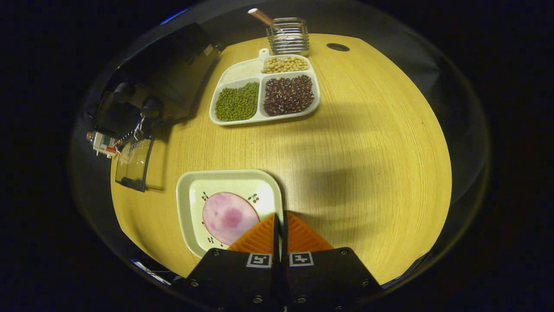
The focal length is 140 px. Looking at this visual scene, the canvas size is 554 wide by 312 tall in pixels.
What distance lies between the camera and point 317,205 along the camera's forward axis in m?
0.130

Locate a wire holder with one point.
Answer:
[289,37]

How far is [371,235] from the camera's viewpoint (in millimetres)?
108

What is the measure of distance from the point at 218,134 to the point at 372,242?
252mm

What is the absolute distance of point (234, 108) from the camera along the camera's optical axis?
0.164m

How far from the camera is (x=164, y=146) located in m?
0.200

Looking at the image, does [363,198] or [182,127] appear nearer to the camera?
[363,198]

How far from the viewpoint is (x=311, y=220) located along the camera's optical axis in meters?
0.128

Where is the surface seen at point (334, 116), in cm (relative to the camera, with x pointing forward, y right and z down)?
(14.8, 6.8, -5.8)

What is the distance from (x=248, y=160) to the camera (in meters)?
0.156

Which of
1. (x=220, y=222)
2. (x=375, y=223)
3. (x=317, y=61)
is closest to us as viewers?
(x=375, y=223)

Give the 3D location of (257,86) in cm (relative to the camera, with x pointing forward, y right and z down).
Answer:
(16.3, -2.8, -11.2)

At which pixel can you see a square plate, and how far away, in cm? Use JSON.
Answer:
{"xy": [191, 199], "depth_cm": 16.1}

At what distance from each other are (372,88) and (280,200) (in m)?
0.222

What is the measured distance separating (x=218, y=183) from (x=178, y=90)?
0.169m

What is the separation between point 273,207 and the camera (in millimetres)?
138

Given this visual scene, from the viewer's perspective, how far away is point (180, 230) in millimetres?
154

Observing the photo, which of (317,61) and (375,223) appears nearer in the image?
(375,223)

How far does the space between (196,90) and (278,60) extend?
150 millimetres
